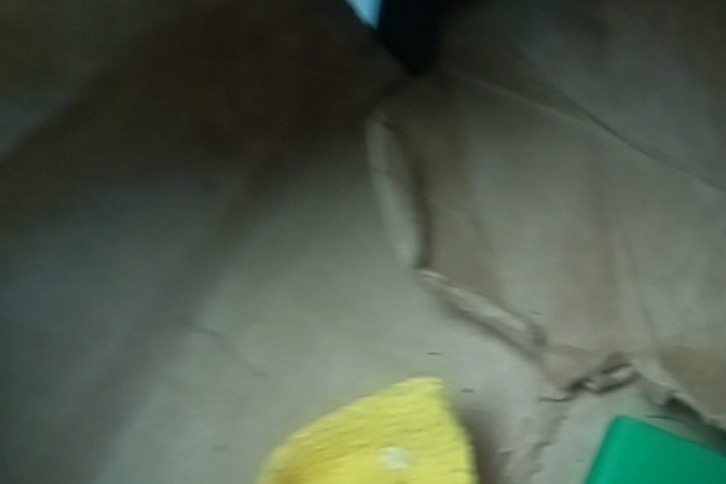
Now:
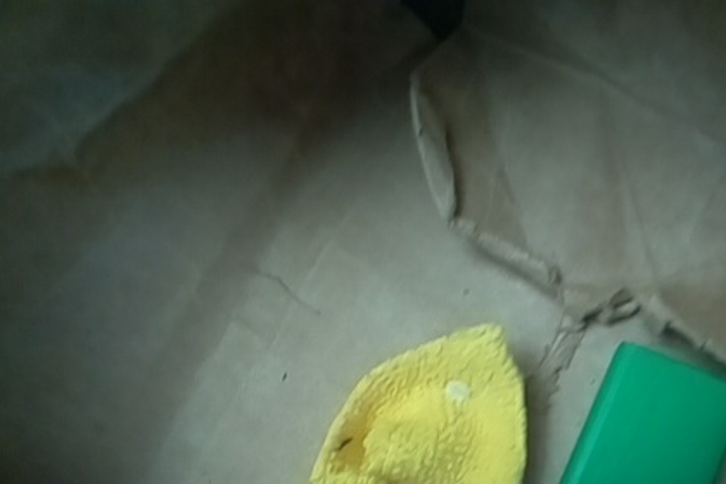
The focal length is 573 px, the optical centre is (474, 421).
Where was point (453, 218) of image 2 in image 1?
[419, 269]
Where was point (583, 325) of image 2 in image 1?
[570, 394]
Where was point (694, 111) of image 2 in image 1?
[693, 157]
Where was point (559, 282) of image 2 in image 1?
[541, 344]
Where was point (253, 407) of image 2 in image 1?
[179, 483]
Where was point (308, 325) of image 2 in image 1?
[250, 389]
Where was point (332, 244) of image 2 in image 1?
[283, 297]
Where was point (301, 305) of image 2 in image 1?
[243, 365]
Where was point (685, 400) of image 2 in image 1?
out of view
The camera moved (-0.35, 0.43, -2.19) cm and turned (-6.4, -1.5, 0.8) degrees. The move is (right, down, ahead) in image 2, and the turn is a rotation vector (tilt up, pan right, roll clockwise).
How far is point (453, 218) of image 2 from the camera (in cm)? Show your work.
In image 1: (419, 269)
Lens distortion: small
Without the rotation = (419, 269) rotated by (6.4, 1.5, -0.8) degrees = (430, 199)
Parallax in x = 430 - 453 = -23 px
Pixels from centre = 430 - 474 = -44 px
Depth = (focal length · move right - pixels from centre · move ahead) / parallax = (573 · (-0.35) - (-44) · (-2.19)) / (-23) = (-200.55 - 96.36) / (-23) = -296.91 / (-23) = 12.9 cm
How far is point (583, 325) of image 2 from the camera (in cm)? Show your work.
In image 1: (570, 394)
Lens distortion: small
Without the rotation = (570, 394) rotated by (6.4, 1.5, -0.8) degrees = (586, 327)
Parallax in x = 586 - 583 = 3 px, too small to triangulate
Estimated depth ≈ 13.6 cm
